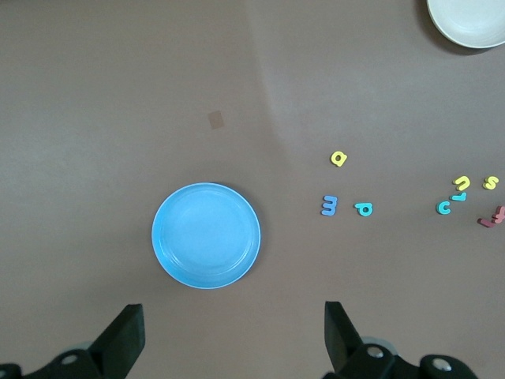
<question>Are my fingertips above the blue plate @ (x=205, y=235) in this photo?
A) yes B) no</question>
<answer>B</answer>
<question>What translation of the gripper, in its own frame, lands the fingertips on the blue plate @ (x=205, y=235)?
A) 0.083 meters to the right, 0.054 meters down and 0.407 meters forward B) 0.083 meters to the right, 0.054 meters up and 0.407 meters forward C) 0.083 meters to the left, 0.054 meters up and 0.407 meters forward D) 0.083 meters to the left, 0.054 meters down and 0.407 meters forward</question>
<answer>D</answer>
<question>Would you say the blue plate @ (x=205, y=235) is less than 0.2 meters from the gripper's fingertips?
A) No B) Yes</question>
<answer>A</answer>
